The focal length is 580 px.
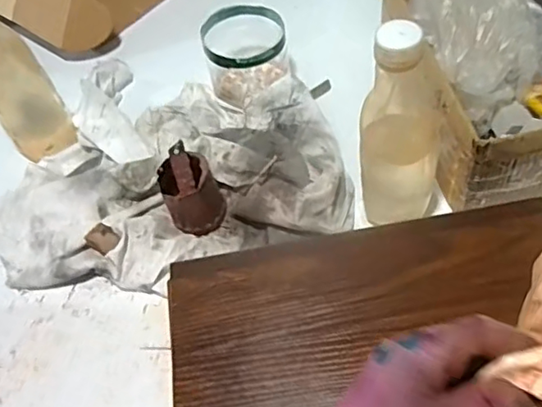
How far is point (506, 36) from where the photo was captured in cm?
60.8

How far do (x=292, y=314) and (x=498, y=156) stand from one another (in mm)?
252

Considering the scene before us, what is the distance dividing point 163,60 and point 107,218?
394mm

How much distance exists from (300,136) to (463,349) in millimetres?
473

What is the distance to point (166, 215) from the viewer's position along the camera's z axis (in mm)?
676

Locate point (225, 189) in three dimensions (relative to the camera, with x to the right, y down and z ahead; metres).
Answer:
(-0.049, -0.013, 0.687)

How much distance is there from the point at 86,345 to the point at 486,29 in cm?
53.2

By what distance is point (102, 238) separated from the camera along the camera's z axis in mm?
635

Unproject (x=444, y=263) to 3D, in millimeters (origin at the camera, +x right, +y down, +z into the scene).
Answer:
(149, 53, 479)

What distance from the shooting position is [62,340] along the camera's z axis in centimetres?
60.9

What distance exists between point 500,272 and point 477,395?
206mm

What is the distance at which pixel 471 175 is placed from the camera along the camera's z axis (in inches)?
22.44

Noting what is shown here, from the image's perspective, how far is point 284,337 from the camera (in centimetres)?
46.1

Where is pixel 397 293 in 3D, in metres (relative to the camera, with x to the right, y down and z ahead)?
(0.107, 0.077, 0.469)

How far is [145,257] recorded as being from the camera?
0.63 m

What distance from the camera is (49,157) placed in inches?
30.38

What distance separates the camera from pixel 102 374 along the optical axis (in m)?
0.57
